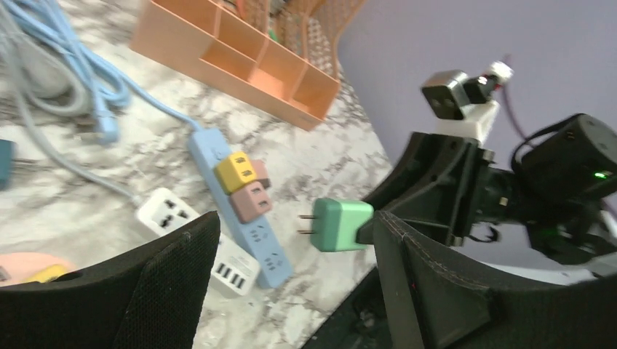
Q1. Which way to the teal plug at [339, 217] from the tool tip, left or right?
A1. Right!

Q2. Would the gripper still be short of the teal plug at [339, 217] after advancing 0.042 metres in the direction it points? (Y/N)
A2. Y.

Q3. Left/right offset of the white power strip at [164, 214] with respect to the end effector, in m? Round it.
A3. Probably 0.15 metres left.

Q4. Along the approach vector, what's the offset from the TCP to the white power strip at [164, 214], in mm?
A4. The white power strip at [164, 214] is 110 millimetres ahead.

